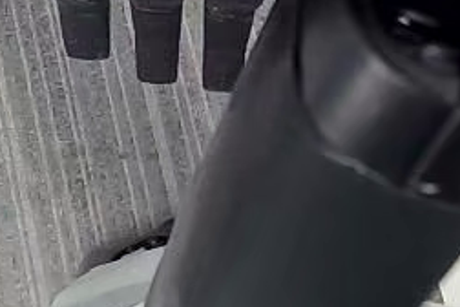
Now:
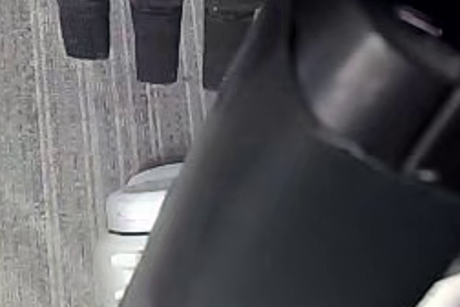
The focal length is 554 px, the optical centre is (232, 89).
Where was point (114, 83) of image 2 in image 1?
[47, 172]
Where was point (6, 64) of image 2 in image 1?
out of view
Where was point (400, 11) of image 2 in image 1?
on the gripper
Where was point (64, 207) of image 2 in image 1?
out of view
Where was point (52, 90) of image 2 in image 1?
out of view
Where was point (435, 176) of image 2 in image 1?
on the gripper
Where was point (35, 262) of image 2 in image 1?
out of view
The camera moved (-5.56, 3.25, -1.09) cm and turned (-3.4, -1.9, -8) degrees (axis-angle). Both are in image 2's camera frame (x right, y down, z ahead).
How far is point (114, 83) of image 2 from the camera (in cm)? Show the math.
Same point in image 1: (47, 172)
Lens distortion: small
With the camera's turn undone = (47, 172) rotated by (3.4, 1.9, 8) degrees = (61, 113)
Disparity in x = 61 - 114 = -53 px
Pixels from centre = 61 - 232 = -171 px
Depth = (focal length * move right - pixels from centre * move ahead) / disparity = (554 * (-5.56) - (-171) * (-1.09)) / (-53) = (-3080.24 - 186.39) / (-53) = -3266.63 / (-53) = 61.6 cm
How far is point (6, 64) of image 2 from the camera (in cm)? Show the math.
Same point in image 1: out of view, so can't triangulate
Depth: about 59.8 cm
